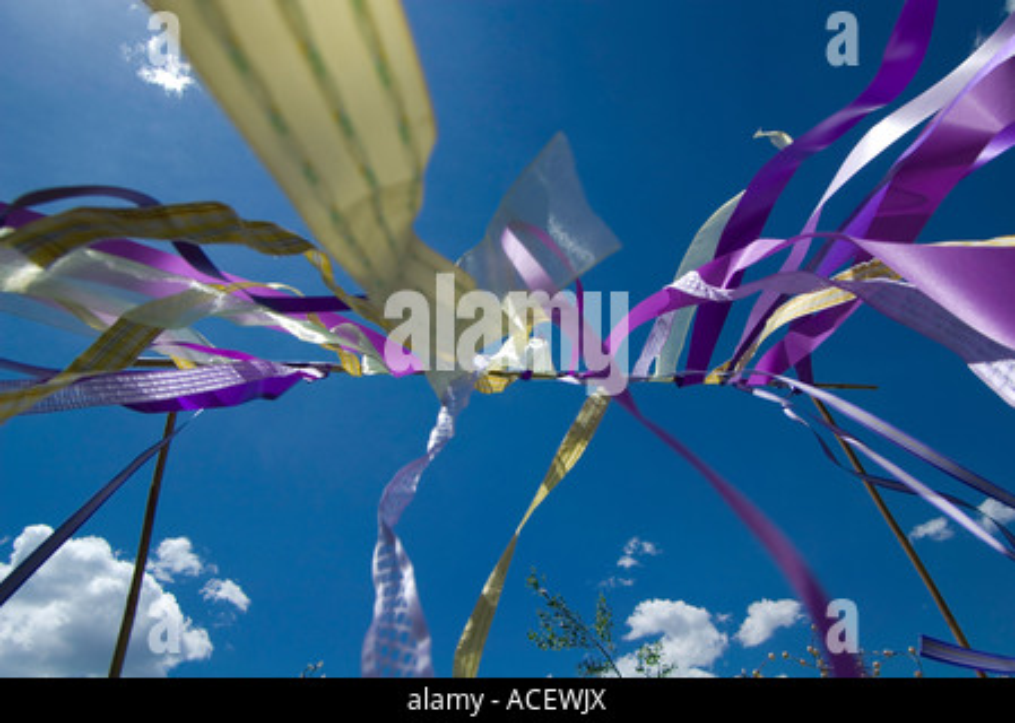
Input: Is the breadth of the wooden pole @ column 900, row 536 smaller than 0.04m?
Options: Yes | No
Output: Yes
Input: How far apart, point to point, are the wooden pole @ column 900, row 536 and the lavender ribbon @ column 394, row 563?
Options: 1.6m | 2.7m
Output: 1.6m
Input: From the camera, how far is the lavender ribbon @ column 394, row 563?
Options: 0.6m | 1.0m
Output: 1.0m
